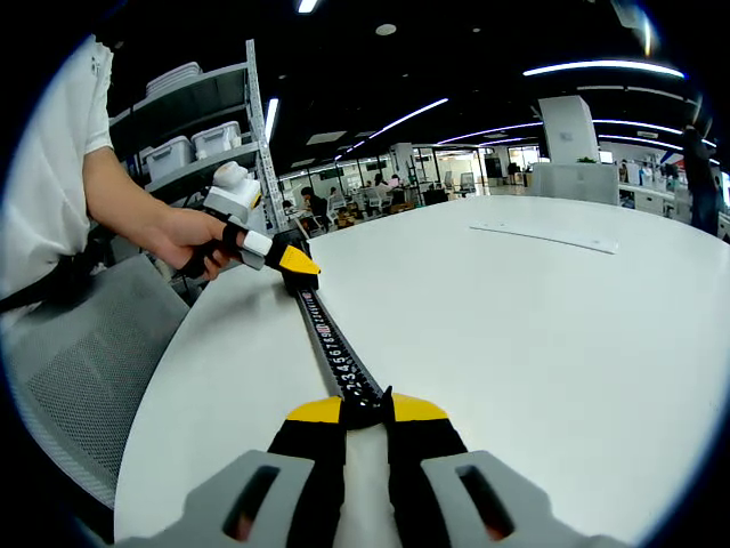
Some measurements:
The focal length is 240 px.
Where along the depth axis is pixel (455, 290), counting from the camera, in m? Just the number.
0.23
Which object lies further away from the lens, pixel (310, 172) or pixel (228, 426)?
pixel (310, 172)
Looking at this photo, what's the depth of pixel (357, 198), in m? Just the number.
5.35
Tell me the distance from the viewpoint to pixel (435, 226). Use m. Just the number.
0.53
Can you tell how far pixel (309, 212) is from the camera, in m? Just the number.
4.25
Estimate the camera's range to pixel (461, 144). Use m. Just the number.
4.88
